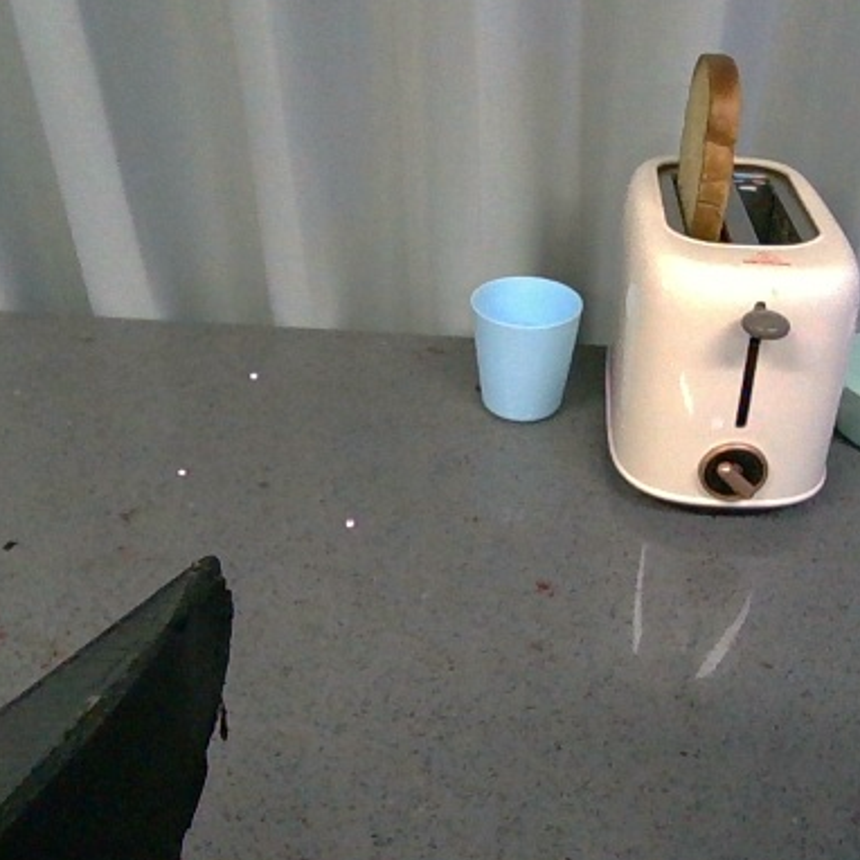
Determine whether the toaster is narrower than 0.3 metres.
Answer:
Yes.
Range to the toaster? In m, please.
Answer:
0.481 metres.
